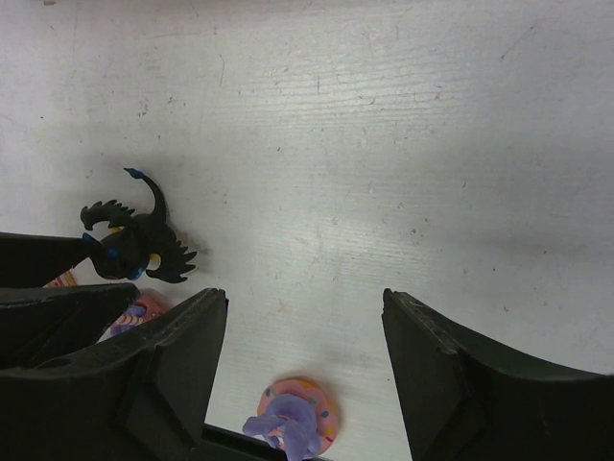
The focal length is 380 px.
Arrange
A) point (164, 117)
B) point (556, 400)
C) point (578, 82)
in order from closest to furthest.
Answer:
point (556, 400)
point (578, 82)
point (164, 117)

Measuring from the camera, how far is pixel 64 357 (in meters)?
0.078

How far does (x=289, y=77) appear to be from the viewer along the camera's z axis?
23.7 cm

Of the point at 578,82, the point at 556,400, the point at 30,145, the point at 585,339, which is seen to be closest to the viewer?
the point at 556,400

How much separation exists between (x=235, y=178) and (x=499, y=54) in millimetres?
176

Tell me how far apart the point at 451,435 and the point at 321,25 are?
8.61 inches

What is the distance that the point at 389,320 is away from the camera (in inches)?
5.58

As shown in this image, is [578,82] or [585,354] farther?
[585,354]

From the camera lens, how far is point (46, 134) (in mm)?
316

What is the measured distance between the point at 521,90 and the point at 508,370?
181mm

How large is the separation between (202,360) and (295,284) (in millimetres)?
154

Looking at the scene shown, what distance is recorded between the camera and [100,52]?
0.279 meters

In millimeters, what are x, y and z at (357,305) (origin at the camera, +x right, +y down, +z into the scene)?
(36, 52, 258)

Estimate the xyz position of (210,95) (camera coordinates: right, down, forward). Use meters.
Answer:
(-0.065, -0.091, 0.258)

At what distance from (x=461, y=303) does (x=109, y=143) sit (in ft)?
0.928

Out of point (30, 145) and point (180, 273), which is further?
point (30, 145)

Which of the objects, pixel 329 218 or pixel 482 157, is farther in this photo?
pixel 329 218

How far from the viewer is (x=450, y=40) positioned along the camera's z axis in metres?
0.203

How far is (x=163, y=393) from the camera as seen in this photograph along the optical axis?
86 millimetres

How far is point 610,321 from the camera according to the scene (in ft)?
0.684

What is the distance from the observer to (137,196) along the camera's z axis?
0.299 m

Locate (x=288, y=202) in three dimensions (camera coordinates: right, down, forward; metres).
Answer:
(-0.011, -0.018, 0.257)

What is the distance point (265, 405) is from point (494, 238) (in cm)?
19.7
